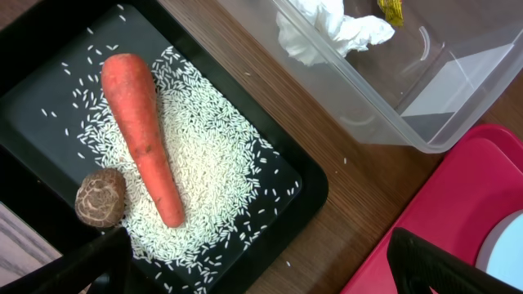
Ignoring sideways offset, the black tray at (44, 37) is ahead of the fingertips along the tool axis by 6.5in.
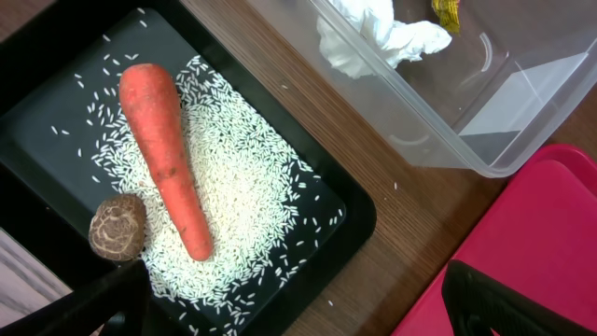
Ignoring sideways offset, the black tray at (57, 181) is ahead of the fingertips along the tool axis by 5.1in.
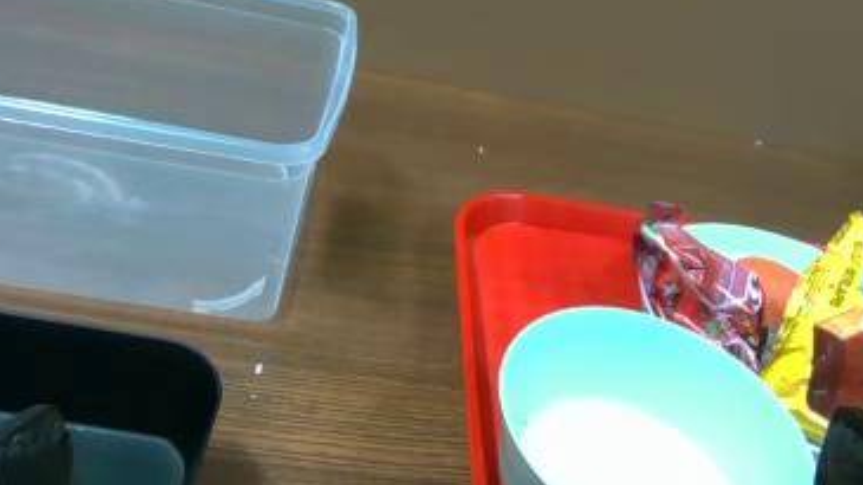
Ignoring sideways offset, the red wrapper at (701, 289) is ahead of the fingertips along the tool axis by 9.8in.
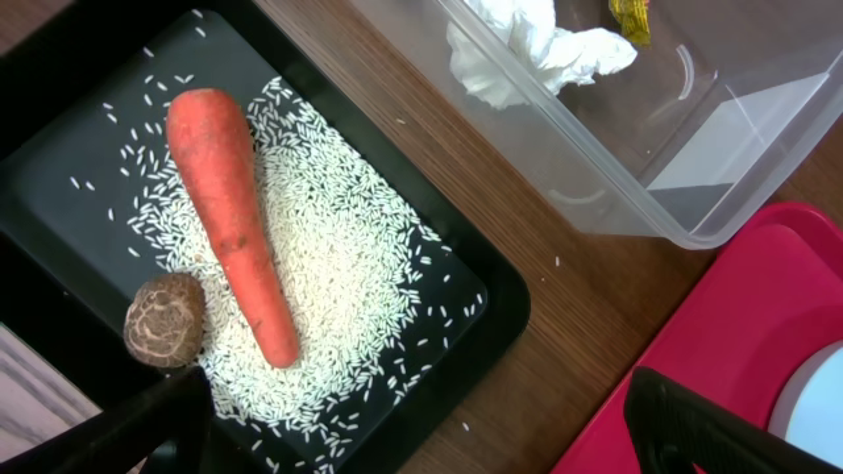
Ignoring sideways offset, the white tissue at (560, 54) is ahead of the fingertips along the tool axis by 7.4in.
